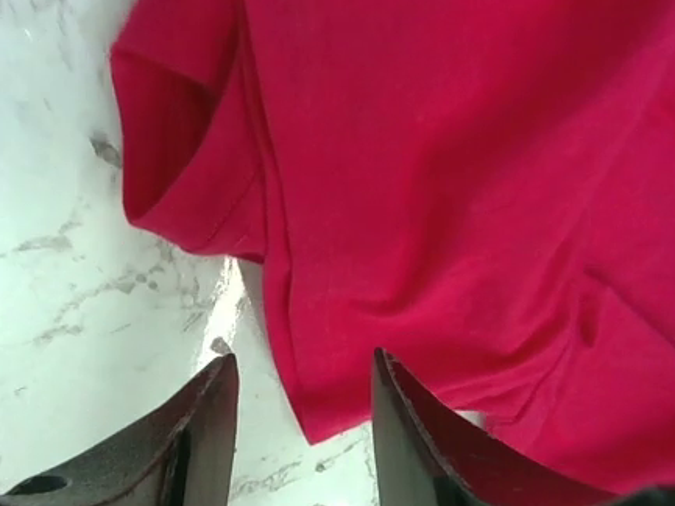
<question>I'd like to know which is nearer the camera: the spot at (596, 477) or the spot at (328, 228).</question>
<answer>the spot at (328, 228)</answer>
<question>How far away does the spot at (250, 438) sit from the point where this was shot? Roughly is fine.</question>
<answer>approx. 26 centimetres</answer>
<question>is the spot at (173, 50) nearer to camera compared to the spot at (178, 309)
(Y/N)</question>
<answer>Y</answer>
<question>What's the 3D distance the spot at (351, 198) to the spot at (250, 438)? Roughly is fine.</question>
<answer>approx. 12 centimetres</answer>
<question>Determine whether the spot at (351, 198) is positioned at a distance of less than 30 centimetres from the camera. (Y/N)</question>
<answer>Y</answer>
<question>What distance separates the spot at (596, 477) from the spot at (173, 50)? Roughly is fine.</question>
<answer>approx. 31 centimetres</answer>
